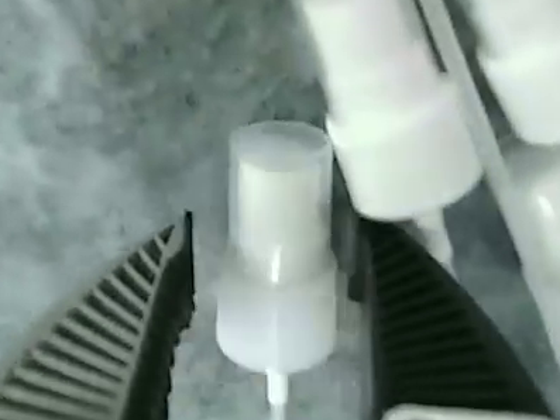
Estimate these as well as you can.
Prompt: How far is the spot at pixel [271, 354] from where the picture was taken? Answer in inches.
Response: 4.7 in

Prompt: If you measured from the camera, how much farther would the spot at pixel [112, 205] be than the spot at pixel [428, 106]? Answer in inches.
Response: 0.8 in

Prompt: I want to know how far the spot at pixel [457, 105] is from the camera. Answer in inches.
Response: 4.1 in

Prompt: Check whether the distance from the camera to the spot at pixel [436, 186] exceeds 2 in. Answer yes or no.
Response: yes

Prompt: How far away from the viewer does the spot at pixel [535, 148] sit? Answer in inches.
Response: 4.5 in

Prompt: Depth of the spot at pixel [459, 89] from the viewer? Answer in inches.
Response: 4.1 in

